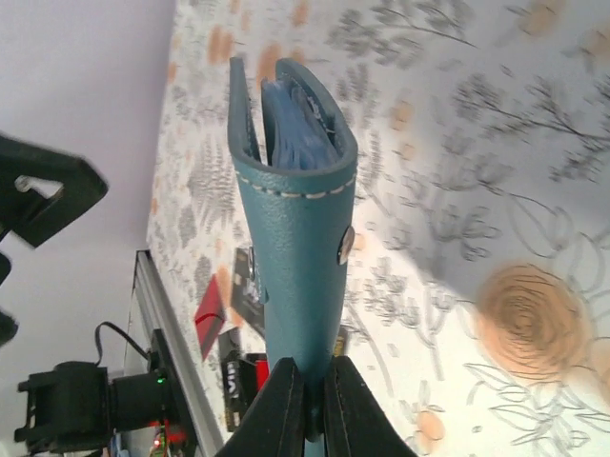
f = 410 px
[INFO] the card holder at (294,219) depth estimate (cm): 6.2
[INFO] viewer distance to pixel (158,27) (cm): 60.2
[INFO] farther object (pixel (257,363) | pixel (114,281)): pixel (114,281)
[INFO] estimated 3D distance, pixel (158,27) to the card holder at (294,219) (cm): 65.1
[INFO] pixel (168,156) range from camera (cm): 58.4
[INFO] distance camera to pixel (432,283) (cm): 17.4
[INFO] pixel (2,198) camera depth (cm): 16.6
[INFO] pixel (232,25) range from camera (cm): 38.7
